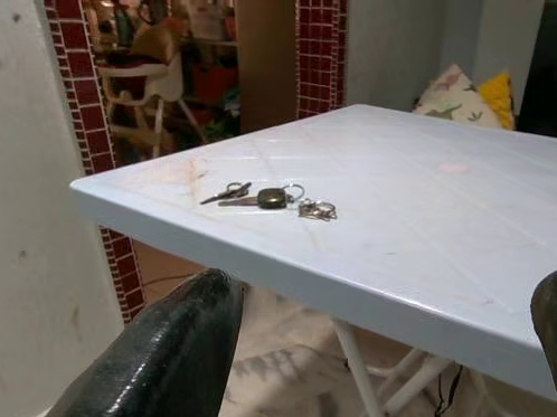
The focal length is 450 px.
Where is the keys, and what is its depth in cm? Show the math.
Location: (265, 197)
Endpoints: (235, 198), (293, 198)
Apparent size = 293 − 235 = 58 px
Actual size ≈ 6.7 cm
Distance = focal length × actual size / apparent size = 450 × 6.7 / 58 = 52.0 cm
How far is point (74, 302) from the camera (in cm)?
99.3
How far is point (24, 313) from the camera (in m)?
0.913
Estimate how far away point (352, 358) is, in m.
0.672
